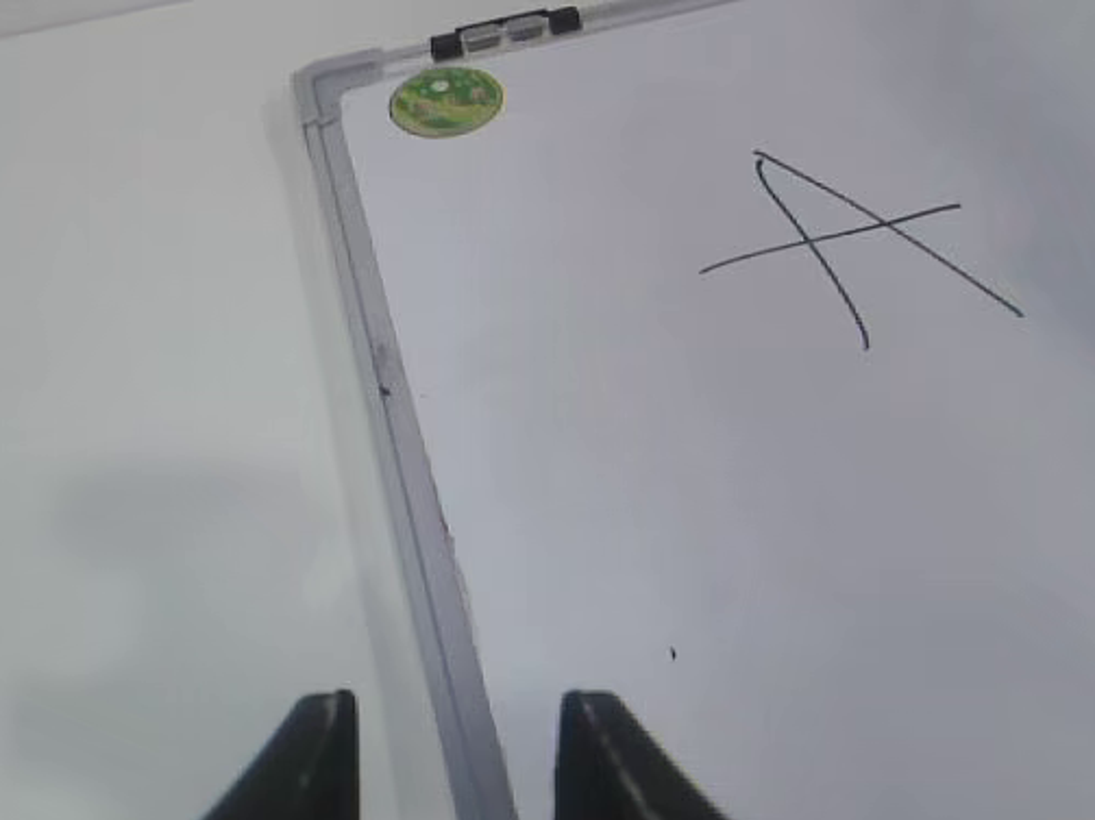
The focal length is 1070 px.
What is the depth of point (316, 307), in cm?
46.7
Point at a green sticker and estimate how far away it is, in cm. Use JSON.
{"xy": [445, 103], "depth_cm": 54.1}
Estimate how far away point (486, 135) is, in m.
0.52
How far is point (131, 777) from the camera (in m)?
0.35
